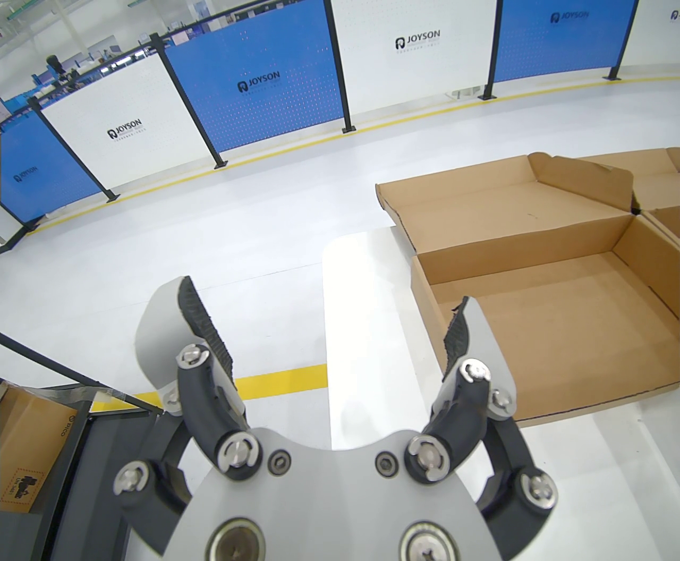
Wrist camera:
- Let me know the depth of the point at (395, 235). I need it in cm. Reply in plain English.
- The point at (395, 235) is at a depth of 49.1 centimetres.
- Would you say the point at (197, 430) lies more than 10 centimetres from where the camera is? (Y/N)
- N
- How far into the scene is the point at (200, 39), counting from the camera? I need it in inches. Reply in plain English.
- The distance from the camera to the point at (200, 39) is 82.5 inches.
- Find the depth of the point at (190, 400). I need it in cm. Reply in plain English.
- In camera coordinates, the point at (190, 400) has a depth of 7.5 centimetres.
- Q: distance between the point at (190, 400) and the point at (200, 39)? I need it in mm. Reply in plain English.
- The direct distance between the point at (190, 400) and the point at (200, 39) works out to 3202 millimetres.
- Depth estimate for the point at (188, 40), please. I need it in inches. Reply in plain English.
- The point at (188, 40) lies at roughly 83.1 inches from the camera.
